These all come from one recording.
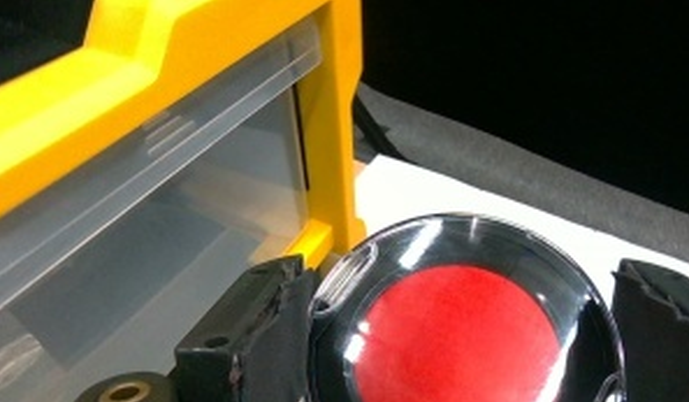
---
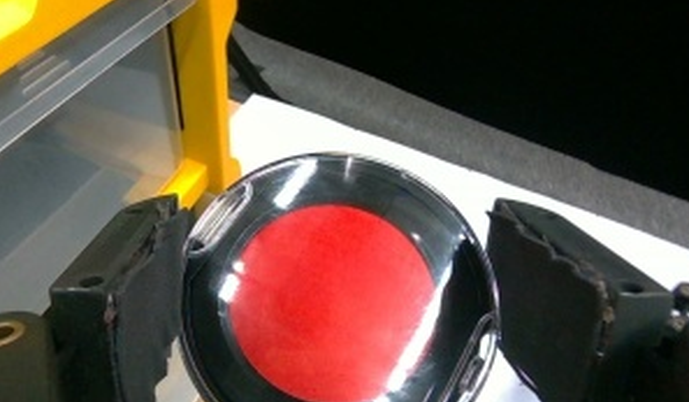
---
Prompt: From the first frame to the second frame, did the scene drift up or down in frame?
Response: Up

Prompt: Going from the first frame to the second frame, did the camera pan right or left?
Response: Right

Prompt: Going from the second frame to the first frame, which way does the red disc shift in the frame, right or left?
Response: Right

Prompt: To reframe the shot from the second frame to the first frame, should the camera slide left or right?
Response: Left

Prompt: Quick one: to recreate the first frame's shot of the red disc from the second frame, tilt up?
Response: Yes

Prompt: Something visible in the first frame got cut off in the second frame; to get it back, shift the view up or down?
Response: Up

